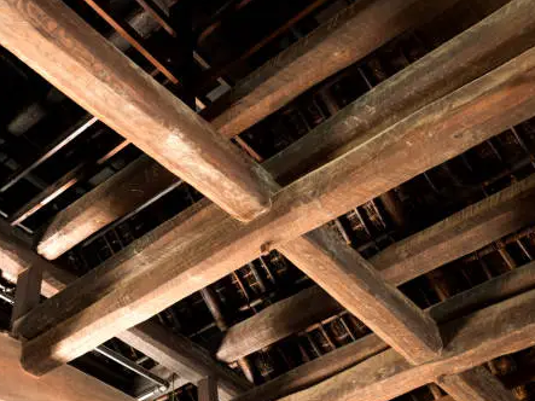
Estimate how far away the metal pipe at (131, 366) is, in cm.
381.2
